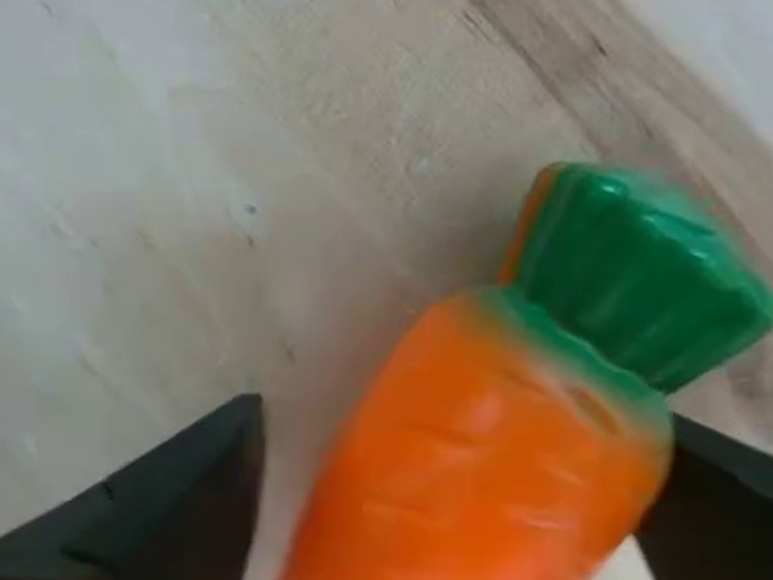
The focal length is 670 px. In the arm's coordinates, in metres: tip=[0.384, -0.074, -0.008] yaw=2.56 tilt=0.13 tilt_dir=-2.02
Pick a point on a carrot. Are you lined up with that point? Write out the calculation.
Carrot: at (488, 458)
Going straight down, the gripper lands at: (456, 423)
Gap right in the image: about 0.000 m
Gap up in the image: about 0.011 m, after correcting for the viewing angle (in raw pixels, the point is below the landing spot)
Image right, in the arm's axes = (cos(yaw), sin(yaw)) = (cos(2.56), sin(2.56)) = (-0.836, 0.549)
Image up, in the arm's axes = (-sin(yaw), cos(yaw)) = (-0.549, -0.836)
Move = gap right * image right + gap up * image up = 0.000 * (-0.836, 0.549) + 0.011 * (-0.549, -0.836) = (-0.006, -0.009) m
New position = tip + move = (0.384, -0.074) + (-0.006, -0.009) = (0.378, -0.083) m
Length of the move = sqrt((-0.006)^2 + (-0.009)^2) = 0.011 m
Lined up (within 0.02 m)? 0.011 < 0.02, so yes
